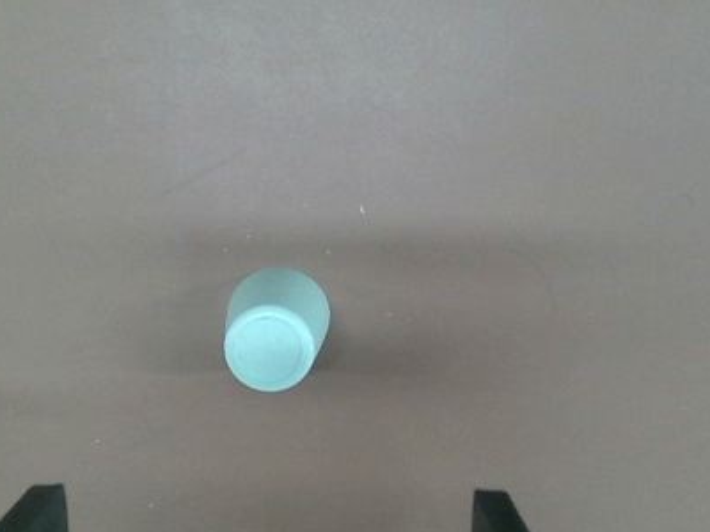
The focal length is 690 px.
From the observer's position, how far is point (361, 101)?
0.483 meters

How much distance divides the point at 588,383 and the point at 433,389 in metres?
0.117

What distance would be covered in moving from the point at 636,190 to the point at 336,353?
248 mm

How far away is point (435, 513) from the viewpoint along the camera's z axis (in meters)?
0.544

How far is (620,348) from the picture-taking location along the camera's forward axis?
0.525 meters

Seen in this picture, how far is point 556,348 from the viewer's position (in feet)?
1.716

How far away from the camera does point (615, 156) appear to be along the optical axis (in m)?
0.498

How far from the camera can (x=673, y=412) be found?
0.537m

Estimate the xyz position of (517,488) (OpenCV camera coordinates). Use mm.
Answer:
(126, 174, 543)

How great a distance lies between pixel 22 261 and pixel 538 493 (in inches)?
17.00

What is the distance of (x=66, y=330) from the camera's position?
19.87 inches

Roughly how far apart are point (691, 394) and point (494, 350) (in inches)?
6.16

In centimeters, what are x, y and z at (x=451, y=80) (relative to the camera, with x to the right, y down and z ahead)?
(6.7, -13.0, 48.3)

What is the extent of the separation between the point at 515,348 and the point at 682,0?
27.1 cm

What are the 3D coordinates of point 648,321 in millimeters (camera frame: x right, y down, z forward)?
(219, 42, 522)

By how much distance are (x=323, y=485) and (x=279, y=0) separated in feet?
1.185

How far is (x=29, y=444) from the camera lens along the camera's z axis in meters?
0.520

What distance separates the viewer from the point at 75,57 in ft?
1.538

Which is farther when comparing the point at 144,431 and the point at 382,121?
the point at 144,431

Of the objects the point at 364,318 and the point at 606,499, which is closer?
the point at 364,318

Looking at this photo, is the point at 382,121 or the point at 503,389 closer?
the point at 382,121
